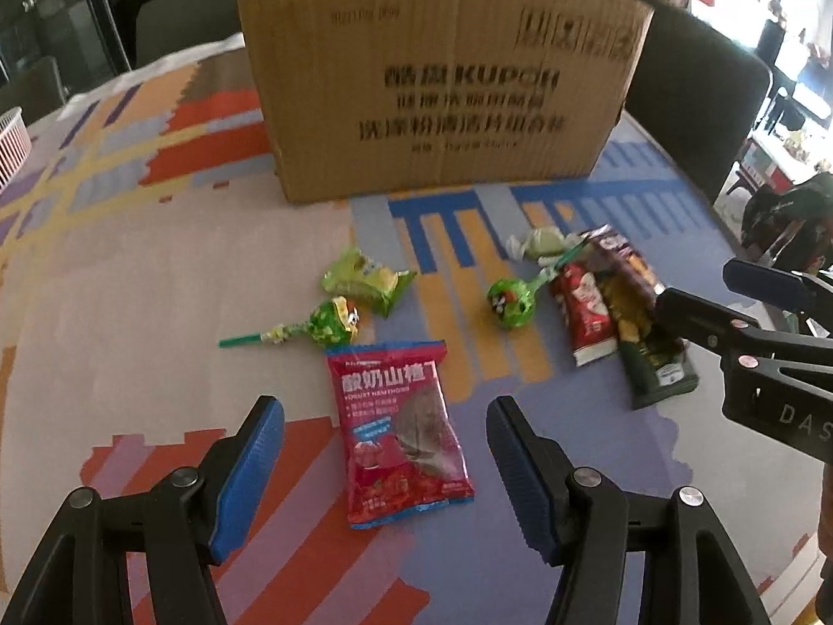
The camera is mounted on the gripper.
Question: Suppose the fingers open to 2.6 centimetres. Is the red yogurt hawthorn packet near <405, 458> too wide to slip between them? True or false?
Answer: True

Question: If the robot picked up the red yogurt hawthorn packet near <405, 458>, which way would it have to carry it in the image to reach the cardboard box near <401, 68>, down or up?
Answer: up

